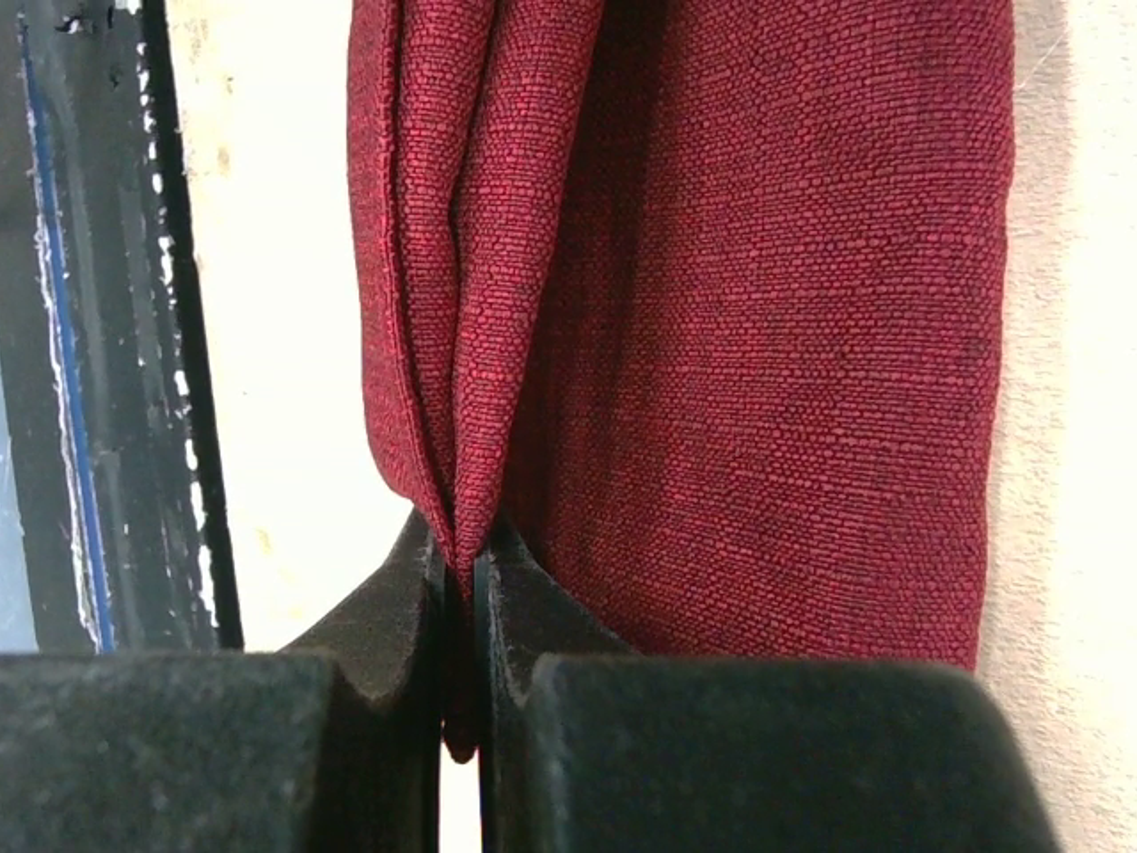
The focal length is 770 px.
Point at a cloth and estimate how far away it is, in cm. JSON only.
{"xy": [681, 187], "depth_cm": 12.1}
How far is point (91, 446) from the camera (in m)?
0.250
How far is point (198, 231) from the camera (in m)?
0.213
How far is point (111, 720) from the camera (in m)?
0.033
